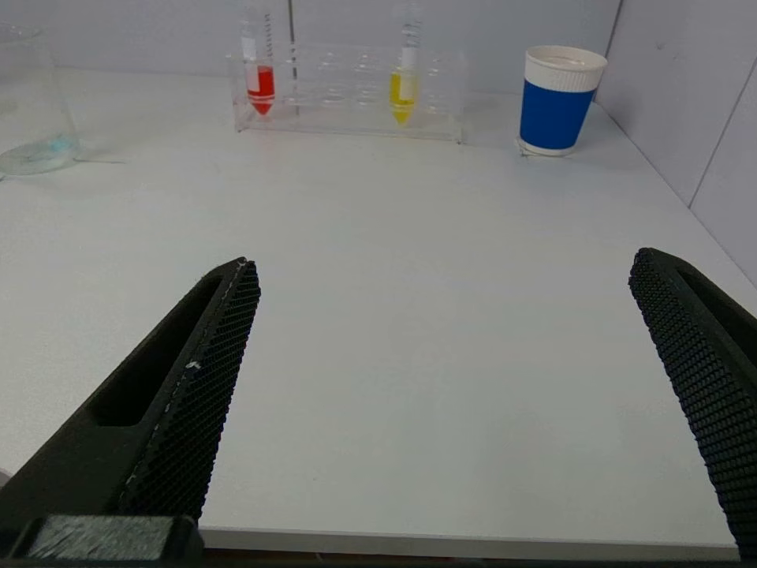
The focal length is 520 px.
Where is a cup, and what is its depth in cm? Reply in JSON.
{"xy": [564, 69], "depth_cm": 46.1}
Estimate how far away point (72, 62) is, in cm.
66.1
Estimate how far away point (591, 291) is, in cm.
35.0
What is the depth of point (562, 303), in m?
0.339
